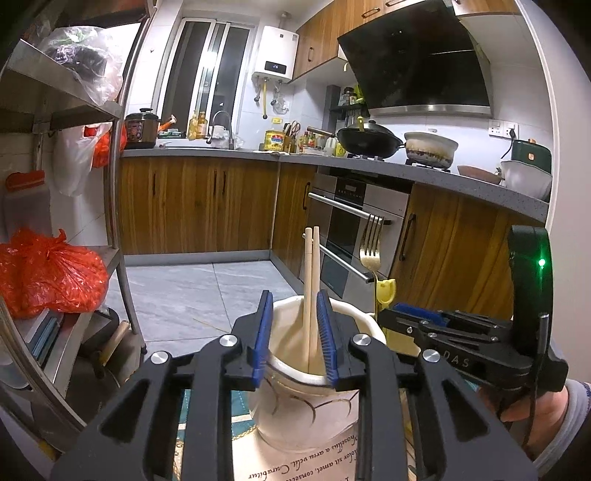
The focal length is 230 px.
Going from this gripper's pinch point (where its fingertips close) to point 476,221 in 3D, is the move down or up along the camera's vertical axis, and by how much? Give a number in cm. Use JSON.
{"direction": "up", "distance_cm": 8.7}

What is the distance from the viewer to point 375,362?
6.8cm

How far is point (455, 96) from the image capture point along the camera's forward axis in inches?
28.78

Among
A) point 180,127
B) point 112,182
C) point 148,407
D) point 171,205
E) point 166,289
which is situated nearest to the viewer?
point 148,407

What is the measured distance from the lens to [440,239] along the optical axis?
0.525 metres

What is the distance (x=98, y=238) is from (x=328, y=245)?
4.454 feet

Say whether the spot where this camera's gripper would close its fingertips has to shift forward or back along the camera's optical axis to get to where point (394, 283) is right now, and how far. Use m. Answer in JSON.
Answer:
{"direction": "forward", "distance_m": 0.081}

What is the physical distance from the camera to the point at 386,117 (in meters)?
1.284

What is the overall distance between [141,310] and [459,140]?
186.5 cm

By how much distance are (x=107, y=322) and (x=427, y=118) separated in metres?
1.763

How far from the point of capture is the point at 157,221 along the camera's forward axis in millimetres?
1276

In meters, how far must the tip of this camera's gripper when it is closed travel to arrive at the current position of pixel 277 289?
1.279

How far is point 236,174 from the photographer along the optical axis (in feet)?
4.603

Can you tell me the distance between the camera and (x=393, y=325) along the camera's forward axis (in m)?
0.175

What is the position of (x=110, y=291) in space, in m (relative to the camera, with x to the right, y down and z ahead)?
(-1.080, 0.286, 1.001)

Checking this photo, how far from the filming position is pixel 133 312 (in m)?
0.651

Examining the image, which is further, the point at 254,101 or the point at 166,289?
the point at 254,101

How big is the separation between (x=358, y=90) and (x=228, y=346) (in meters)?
1.765

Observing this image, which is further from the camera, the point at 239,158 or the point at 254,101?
the point at 254,101

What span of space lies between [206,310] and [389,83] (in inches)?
65.10

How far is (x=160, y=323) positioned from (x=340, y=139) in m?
1.312

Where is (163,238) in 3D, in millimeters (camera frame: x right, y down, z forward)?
(-854, -32, 1331)

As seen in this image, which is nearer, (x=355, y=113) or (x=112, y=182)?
(x=112, y=182)

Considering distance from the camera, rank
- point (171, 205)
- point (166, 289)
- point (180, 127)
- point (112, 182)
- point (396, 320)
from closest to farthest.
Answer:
point (396, 320) → point (112, 182) → point (166, 289) → point (171, 205) → point (180, 127)

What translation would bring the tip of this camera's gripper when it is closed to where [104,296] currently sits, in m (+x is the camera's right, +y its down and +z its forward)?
(-0.415, 0.082, 0.232)

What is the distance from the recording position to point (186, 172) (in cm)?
125.4

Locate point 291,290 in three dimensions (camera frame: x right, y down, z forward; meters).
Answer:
(-0.004, 0.293, 1.390)
